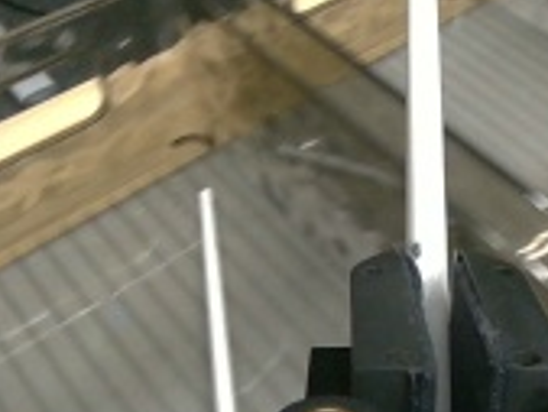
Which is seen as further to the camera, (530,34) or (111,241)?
(530,34)

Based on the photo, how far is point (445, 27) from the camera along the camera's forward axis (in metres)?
0.35

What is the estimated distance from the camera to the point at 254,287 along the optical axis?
0.849 ft

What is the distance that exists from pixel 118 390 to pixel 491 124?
0.625 feet

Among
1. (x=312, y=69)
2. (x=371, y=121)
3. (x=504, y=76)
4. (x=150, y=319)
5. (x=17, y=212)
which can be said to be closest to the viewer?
(x=371, y=121)

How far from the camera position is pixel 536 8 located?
1.143ft

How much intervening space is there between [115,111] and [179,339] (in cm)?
9.2

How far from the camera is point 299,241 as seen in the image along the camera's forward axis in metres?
0.27

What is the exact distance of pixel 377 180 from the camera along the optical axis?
0.21 m

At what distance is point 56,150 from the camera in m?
0.28

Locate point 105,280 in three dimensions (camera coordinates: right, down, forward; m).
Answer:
(-0.061, 0.028, 0.267)

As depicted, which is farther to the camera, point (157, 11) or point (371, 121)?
point (157, 11)

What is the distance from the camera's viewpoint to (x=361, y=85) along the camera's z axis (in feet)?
0.72

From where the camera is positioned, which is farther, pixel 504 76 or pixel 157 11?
pixel 504 76

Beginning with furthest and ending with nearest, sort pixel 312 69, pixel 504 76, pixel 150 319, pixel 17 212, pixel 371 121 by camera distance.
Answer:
pixel 504 76 → pixel 17 212 → pixel 150 319 → pixel 312 69 → pixel 371 121

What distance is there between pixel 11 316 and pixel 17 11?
1.36 metres

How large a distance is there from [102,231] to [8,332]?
0.165ft

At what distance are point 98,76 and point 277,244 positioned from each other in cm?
8.8

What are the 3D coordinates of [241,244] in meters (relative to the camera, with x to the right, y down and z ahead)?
(-0.011, 0.015, 0.272)

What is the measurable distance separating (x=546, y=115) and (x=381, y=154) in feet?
0.47

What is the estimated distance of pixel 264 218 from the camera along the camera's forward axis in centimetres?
27.9

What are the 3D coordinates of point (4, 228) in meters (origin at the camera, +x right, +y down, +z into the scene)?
(-0.099, 0.009, 0.278)

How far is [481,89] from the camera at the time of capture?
0.32 metres
